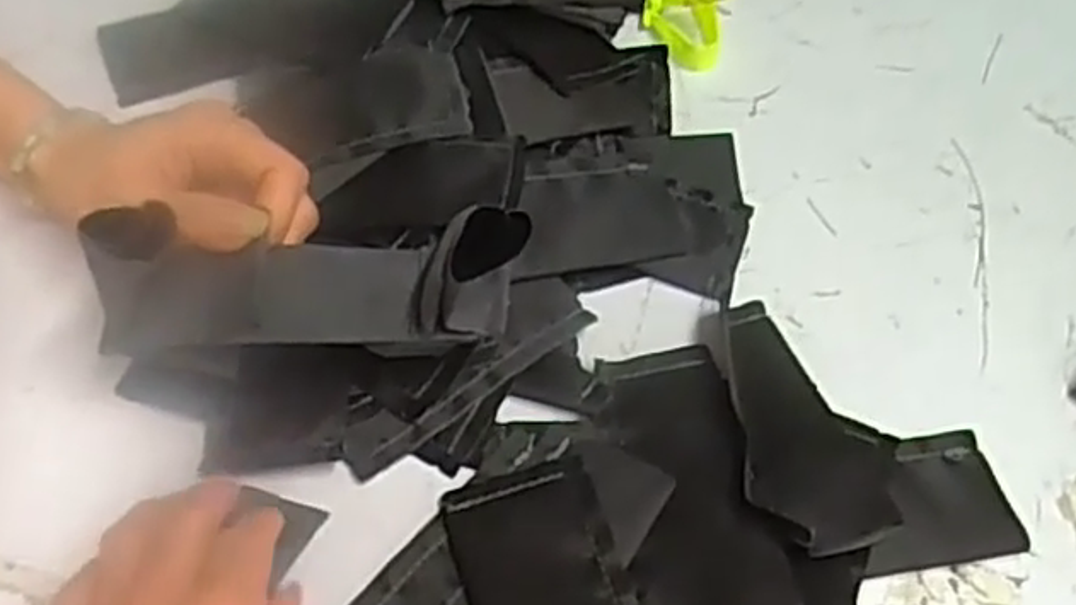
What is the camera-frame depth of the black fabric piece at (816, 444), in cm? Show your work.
Opposite edges: (723, 316), (900, 524)
Actual span parallel to the image plane ≈ 10.7 cm
Span in the image = sqrt((900 - 723)^2 + (524 - 316)^2) = 273 px
Focal length ≈ 1080 px
Depth = focal length * actual span / span in the image = 1080 * 10.7 / 273 = 42.3 cm
